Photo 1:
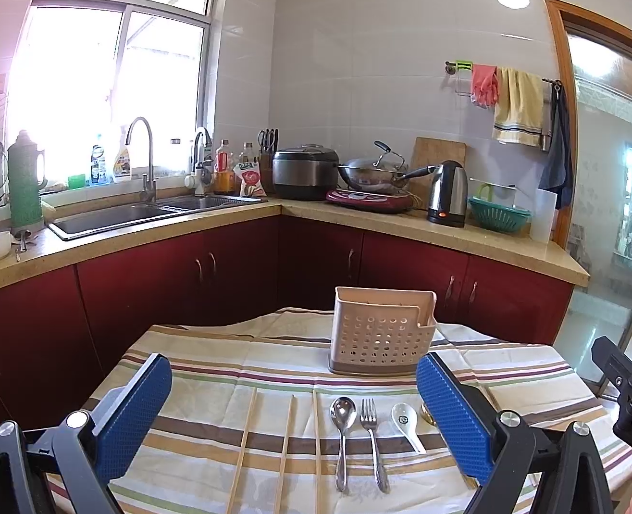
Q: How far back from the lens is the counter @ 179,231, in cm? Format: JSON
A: {"result_cm": 75.3}
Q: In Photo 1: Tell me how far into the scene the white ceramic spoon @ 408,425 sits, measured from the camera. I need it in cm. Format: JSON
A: {"result_cm": 37.8}
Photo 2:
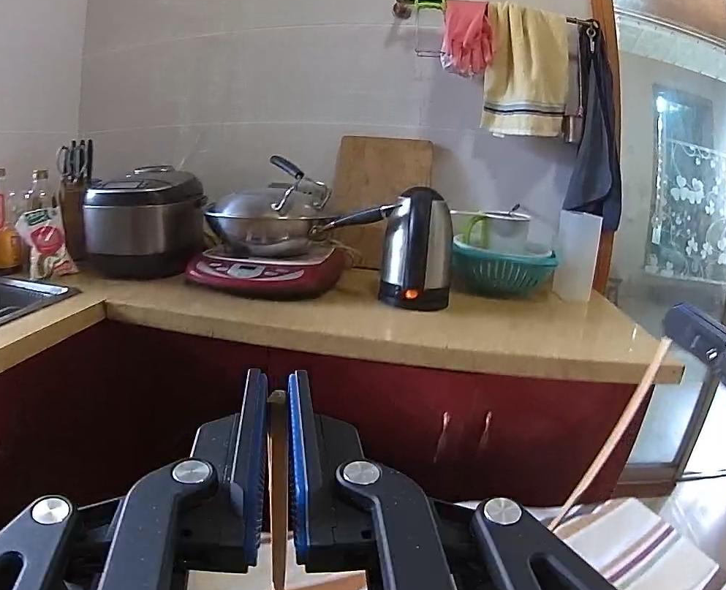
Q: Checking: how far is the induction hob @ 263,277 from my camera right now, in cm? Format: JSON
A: {"result_cm": 86.4}
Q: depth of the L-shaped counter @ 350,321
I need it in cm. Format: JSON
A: {"result_cm": 79.1}
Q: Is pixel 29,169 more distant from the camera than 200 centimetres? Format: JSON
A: {"result": false}
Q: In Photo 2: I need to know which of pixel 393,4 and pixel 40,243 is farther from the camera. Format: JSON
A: {"result": "pixel 393,4"}
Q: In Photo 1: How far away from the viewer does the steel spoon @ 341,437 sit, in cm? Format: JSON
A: {"result_cm": 35.5}
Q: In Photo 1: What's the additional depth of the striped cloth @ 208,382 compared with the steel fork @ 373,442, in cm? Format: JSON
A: {"result_cm": 9.0}
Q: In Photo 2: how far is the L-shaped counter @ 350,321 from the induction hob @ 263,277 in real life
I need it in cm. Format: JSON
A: {"result_cm": 20.3}
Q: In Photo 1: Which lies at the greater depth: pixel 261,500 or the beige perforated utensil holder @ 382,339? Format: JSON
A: {"result": "beige perforated utensil holder @ 382,339"}
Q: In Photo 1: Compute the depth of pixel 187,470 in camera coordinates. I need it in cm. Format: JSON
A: {"result_cm": 27.2}
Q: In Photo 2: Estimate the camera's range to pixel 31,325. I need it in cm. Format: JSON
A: {"result_cm": 60.7}
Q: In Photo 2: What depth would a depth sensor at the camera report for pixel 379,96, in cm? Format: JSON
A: {"result_cm": 116.3}
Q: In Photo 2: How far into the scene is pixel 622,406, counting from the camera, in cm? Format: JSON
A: {"result_cm": 72.4}
